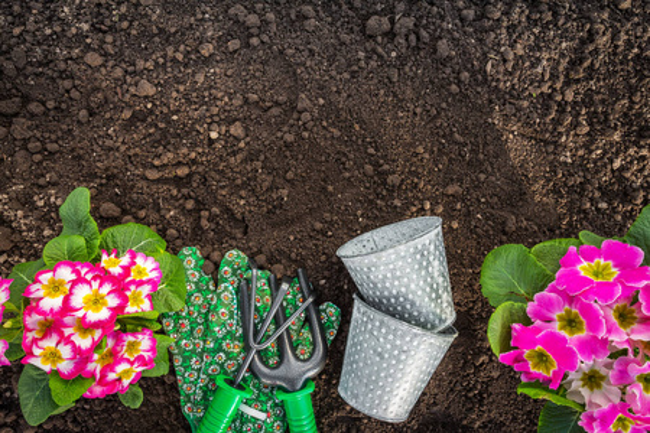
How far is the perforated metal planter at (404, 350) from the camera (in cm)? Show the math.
Edge pixels: (404, 321), (371, 417)
Real size ≈ 10.4 cm
Size in the image = √((404 − 371)² + (417 − 321)²) = 102 px
Focal length ≈ 520 px
Depth = focal length × real size / size in the image = 520 × 10.4 / 102 = 53.0 cm
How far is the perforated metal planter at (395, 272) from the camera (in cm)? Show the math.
Edge pixels: (336, 254), (446, 254)
Real size ≈ 11.0 cm
Size in the image = 446 − 336 = 110 px
Depth = focal length × real size / size in the image = 520 × 11.0 / 110 = 52.0 cm
